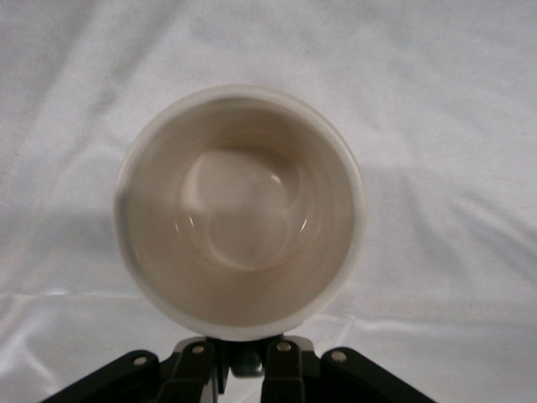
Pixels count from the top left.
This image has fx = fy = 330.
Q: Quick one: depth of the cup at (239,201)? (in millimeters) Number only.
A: 180
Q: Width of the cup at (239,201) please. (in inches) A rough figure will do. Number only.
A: 5
